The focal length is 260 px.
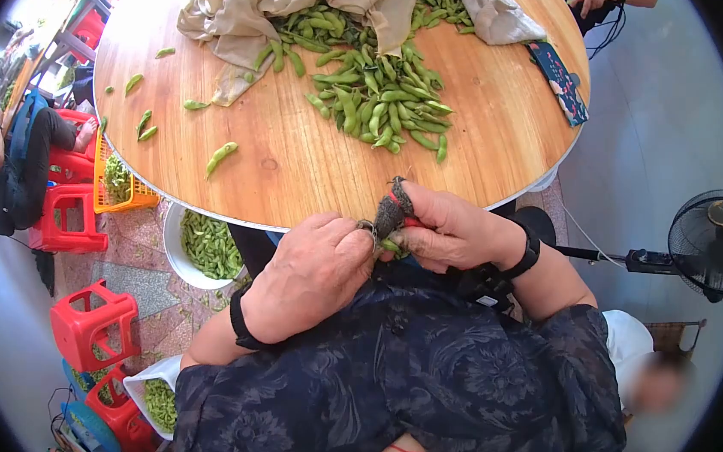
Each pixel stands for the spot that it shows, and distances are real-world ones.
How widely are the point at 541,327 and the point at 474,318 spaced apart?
97 mm

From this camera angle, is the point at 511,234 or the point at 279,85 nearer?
the point at 511,234

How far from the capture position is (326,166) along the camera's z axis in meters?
0.288

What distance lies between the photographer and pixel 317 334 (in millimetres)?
222

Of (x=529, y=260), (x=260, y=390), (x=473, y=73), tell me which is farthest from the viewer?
(x=473, y=73)

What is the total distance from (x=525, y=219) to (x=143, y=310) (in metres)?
1.983

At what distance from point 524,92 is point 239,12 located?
0.418 m

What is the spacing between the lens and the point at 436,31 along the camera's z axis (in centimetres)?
29.6

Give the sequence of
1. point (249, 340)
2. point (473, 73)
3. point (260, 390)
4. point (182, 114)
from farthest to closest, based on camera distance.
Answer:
point (473, 73) > point (182, 114) > point (249, 340) > point (260, 390)

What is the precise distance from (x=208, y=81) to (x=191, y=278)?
2.077ft

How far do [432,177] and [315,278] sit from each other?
0.613 feet

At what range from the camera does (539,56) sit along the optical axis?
0.983ft

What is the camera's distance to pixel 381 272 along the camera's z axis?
0.376 m

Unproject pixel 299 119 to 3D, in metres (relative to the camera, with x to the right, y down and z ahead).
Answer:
(-0.072, -0.124, 0.283)

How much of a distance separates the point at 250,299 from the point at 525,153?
0.388 meters

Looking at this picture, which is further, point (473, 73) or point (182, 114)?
point (473, 73)

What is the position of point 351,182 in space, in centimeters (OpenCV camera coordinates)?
(-1.1, -4.8, 29.1)

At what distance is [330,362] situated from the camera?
0.197 metres

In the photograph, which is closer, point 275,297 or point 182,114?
point 275,297

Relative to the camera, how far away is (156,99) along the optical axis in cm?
26.1

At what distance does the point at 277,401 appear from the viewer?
170 millimetres

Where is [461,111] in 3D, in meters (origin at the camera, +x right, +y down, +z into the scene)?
(0.132, -0.148, 0.302)

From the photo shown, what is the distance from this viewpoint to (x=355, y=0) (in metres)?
0.237
